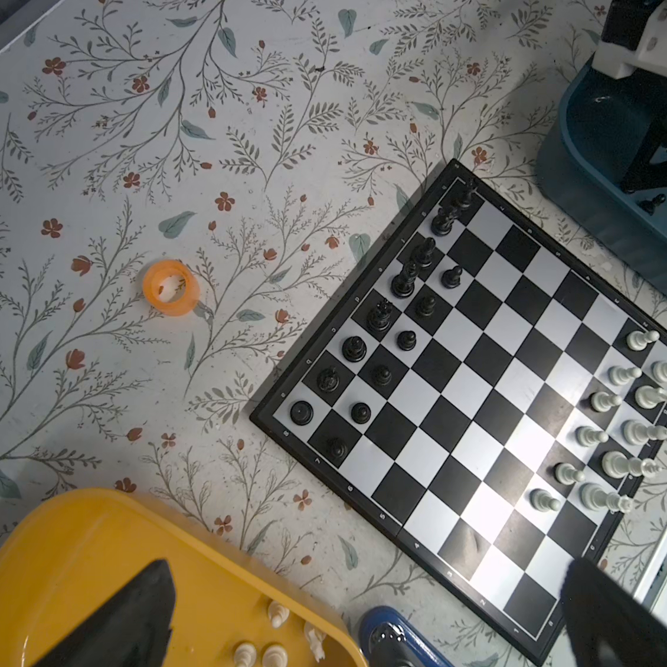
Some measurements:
Which direction, right or left, gets the yellow tray at pixel (93, 535) over to the white chessman at pixel (597, 497)? Answer: right
Toward the board at pixel (479, 409): must the yellow tray at pixel (93, 535) shift left or right in the frame? Answer: right
To get the board at pixel (479, 409) onto the yellow tray at pixel (93, 535), is the required image direction down or up? Answer: down
